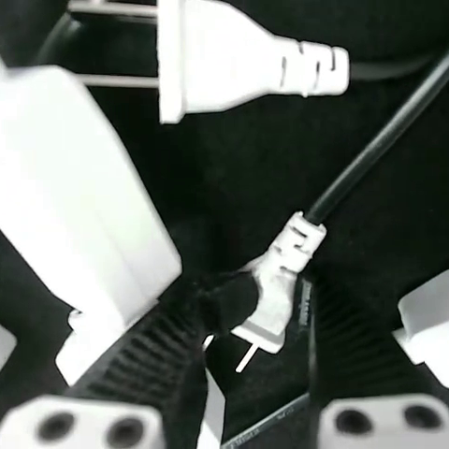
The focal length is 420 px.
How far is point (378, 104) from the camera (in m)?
0.095
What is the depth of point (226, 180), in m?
0.103
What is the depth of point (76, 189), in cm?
7.9
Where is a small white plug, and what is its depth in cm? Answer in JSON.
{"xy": [222, 61], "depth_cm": 7.9}
